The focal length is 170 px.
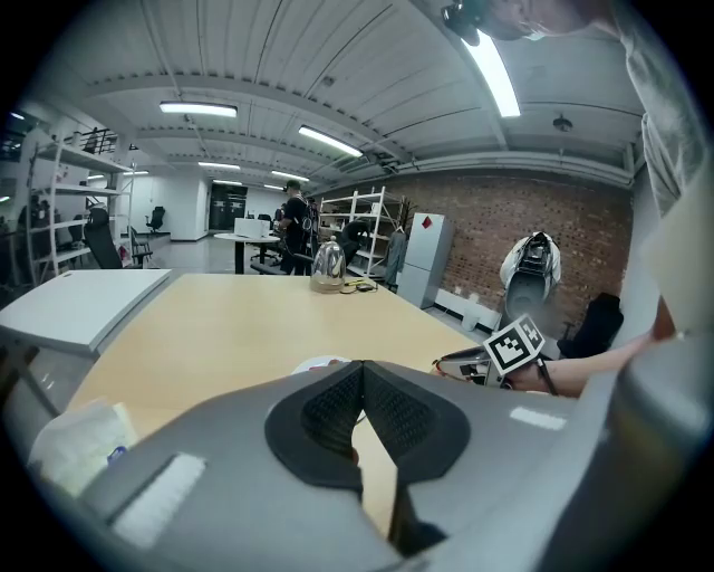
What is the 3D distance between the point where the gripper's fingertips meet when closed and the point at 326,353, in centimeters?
29.1

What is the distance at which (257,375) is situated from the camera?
0.848 feet

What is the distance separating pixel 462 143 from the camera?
2.028 meters

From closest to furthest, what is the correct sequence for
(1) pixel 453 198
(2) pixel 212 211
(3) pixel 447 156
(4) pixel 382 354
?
1. (4) pixel 382 354
2. (3) pixel 447 156
3. (1) pixel 453 198
4. (2) pixel 212 211

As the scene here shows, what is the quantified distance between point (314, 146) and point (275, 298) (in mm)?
4150

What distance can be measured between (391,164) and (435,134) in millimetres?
1139

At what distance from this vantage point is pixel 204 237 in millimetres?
4511

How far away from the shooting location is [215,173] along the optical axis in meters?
3.955

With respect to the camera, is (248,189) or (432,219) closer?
(432,219)

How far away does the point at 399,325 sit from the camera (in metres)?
0.549

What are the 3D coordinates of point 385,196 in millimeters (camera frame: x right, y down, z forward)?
(510, -1668, 3079)

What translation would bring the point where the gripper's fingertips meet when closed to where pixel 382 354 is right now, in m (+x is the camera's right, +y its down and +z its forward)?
(0.048, 0.129, 0.284)

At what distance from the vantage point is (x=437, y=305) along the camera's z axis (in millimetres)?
2876

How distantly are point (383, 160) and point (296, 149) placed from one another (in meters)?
2.082

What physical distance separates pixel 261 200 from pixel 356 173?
3284 mm

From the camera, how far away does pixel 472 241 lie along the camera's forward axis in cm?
235.7

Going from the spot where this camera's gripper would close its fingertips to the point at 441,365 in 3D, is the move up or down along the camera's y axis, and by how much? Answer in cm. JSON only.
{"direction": "down", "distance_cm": 12.6}

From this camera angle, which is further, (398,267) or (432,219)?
(398,267)

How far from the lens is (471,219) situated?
7.654ft

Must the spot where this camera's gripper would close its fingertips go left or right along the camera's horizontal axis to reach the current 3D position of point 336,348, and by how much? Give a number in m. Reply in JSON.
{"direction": "left", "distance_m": 0.064}

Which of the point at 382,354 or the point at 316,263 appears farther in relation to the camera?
the point at 316,263

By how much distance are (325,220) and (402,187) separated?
2.682 metres

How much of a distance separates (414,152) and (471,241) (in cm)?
210.8

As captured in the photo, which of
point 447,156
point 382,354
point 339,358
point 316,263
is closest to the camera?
point 339,358

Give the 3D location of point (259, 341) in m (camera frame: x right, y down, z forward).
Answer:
(-0.233, 0.141, 0.348)

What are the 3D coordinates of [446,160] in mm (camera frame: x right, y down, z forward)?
(1372, -1898, 2138)

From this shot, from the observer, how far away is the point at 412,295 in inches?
104.14
